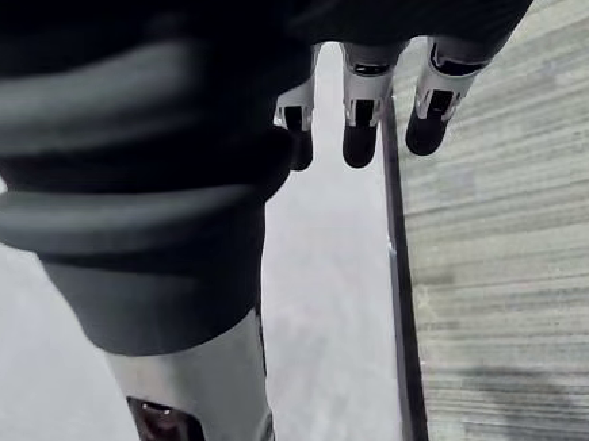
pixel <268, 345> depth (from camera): 37.7 centimeters
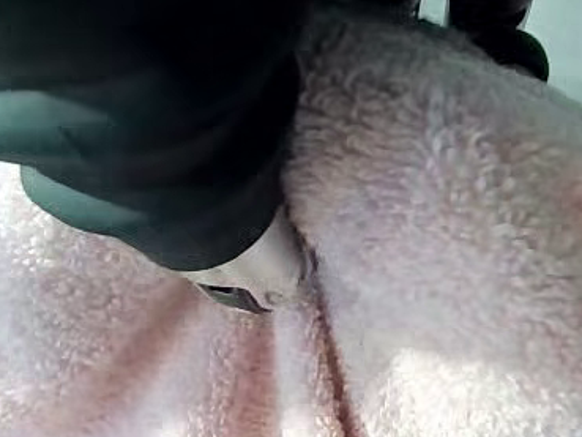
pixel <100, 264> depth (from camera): 9.8 centimeters
